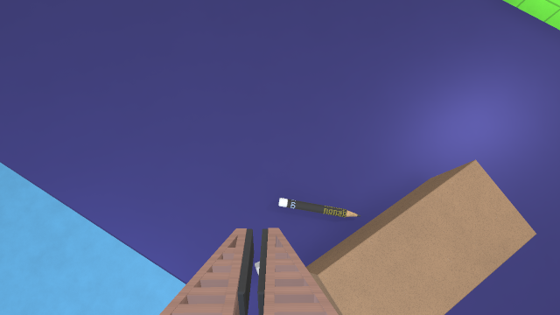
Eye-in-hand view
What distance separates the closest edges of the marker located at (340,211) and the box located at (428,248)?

1.3 centimetres

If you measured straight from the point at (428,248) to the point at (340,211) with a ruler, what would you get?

11.8 centimetres

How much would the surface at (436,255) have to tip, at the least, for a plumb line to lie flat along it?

90 degrees

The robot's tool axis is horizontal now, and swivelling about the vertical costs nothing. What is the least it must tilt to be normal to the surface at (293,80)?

90 degrees

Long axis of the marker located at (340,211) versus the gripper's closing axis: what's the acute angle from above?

10 degrees

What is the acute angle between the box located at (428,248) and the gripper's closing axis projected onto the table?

32 degrees

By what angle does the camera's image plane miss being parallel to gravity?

72 degrees

